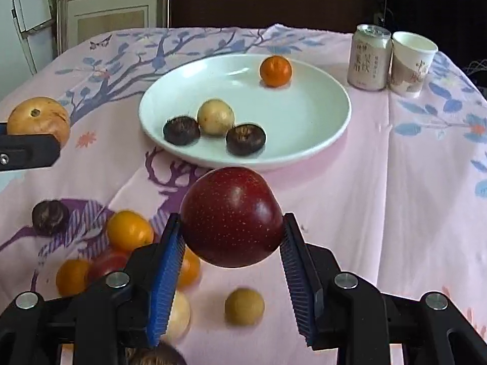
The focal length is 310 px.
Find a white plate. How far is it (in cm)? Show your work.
Position in the image: (302, 116)
Edges: (139, 107), (350, 116)
Span in the image = sqrt((350 - 139)**2 + (116 - 107)**2) = 211 px
True span ~ 24.7 cm
Distance from the camera = focal length * true span / span in the image = 310 * 24.7 / 211 = 36.3 cm
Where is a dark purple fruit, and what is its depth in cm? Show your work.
Position in the image: (244, 139)
Edges: (226, 140), (265, 140)
Span in the image = 265 - 226 = 39 px
True span ~ 4.1 cm
Distance from the camera = focal length * true span / span in the image = 310 * 4.1 / 39 = 32.6 cm
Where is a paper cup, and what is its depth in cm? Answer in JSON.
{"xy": [412, 53], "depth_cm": 37.2}
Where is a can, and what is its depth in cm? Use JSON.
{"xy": [370, 55], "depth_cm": 40.6}
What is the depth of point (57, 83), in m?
0.52
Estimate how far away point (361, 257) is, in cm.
22.7
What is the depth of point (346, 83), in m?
0.46
